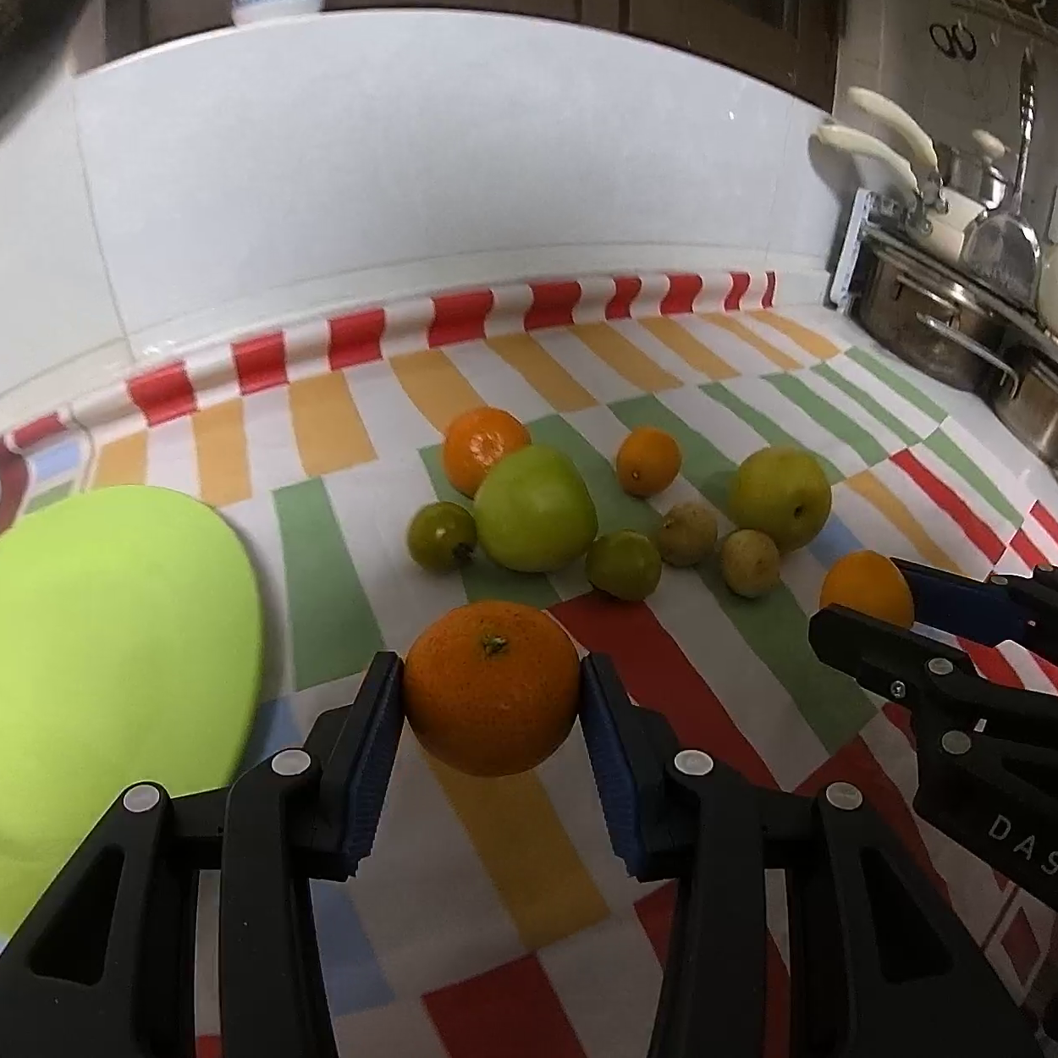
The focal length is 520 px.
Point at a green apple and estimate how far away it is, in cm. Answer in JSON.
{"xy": [531, 505], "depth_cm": 18.5}
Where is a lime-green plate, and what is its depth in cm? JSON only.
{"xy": [90, 658], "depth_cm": 16.6}
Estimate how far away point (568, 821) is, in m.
0.143
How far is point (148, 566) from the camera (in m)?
0.195
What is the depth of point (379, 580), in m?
0.209
